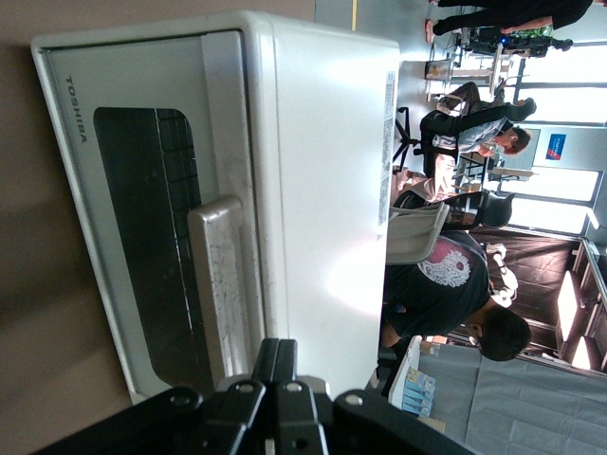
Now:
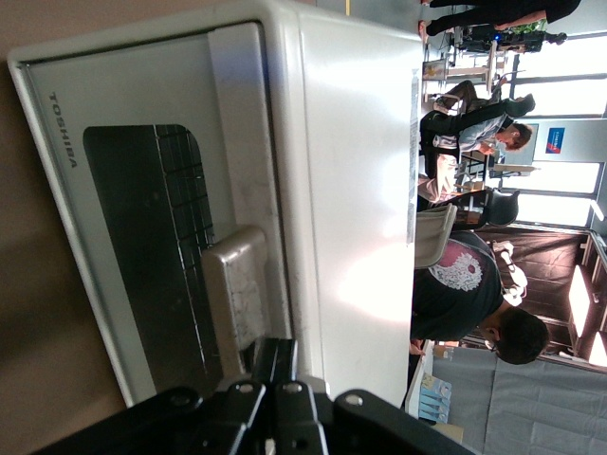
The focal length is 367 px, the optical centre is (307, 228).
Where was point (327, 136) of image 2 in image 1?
[297, 125]
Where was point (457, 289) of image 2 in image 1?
[444, 285]
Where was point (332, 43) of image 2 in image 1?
[304, 48]
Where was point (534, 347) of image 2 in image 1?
[514, 345]
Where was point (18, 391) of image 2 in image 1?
[26, 338]
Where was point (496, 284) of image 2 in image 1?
[483, 283]
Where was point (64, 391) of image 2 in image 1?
[65, 342]
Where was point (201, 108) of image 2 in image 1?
[194, 97]
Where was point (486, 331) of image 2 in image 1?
[470, 327]
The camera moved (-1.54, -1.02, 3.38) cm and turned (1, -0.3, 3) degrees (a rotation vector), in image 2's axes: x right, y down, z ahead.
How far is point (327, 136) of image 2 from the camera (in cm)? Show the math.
Same point in image 1: (297, 125)
Lens distortion: small
With the camera's turn undone = (297, 125) rotated by (-1, 0.3, -3) degrees = (294, 133)
Disparity in x = 294 − 327 = -33 px
Pixels from centre = 294 − 307 = -13 px
Depth = (focal length × move right − pixels from centre × move ahead) ÷ disparity = (367 × (-1.54) − (-13) × 3.38) ÷ (-33) = (-565.18 − (-43.94)) ÷ (-33) = -521.24 ÷ (-33) = 15.8 cm
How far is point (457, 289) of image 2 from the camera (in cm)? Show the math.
Same point in image 1: (444, 285)
Lens distortion: small
With the camera's turn undone = (444, 285) rotated by (-1, 0.3, -3) degrees = (450, 284)
Disparity in x = 450 − 457 = -7 px, too small to triangulate
Estimated depth ≈ 140.3 cm
